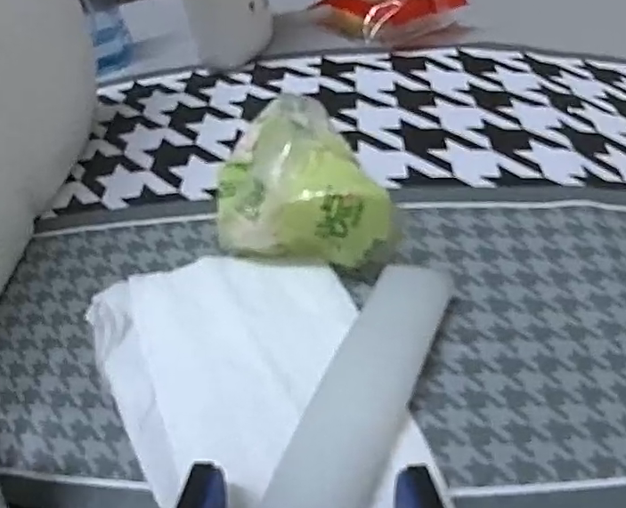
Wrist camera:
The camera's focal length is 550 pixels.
### I want to know how far the point at (188, 443) is from the point at (426, 273). Give it in cm. Tell me briefly.
Roughly 8 centimeters.

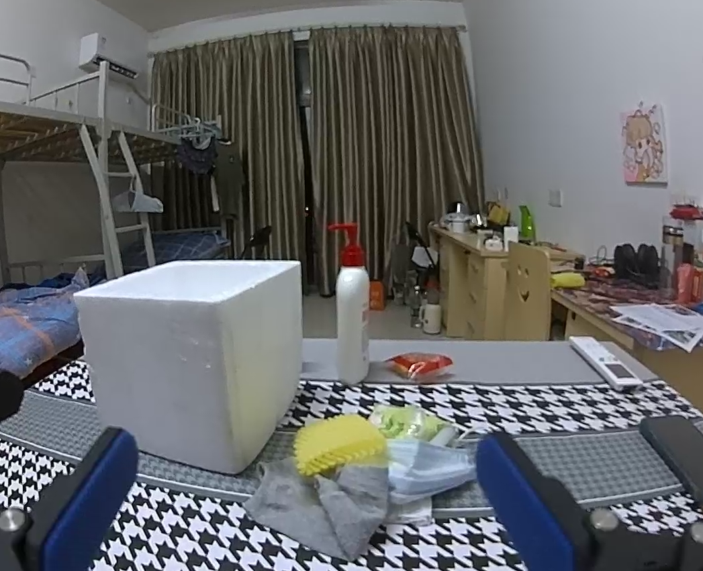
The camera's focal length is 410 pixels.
### I want to know how far the point at (177, 538) is from the point at (558, 213). Give it in cm. Tell me briefly.
Roughly 244 centimeters.

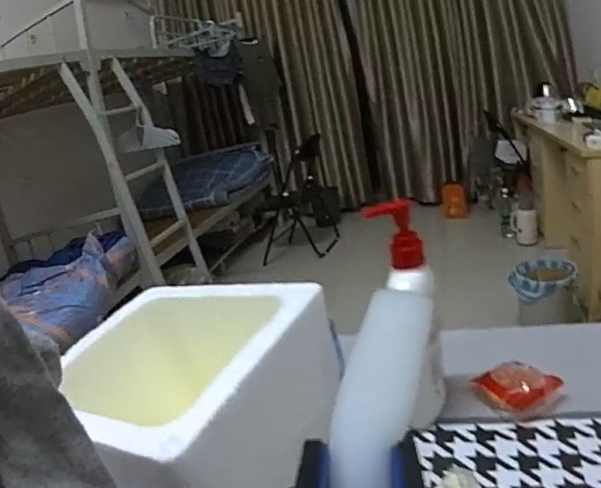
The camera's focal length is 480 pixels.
### I want to know how far the point at (160, 375) is from the point at (512, 180). Give it in cm. Tell me briefly.
Roughly 302 centimeters.

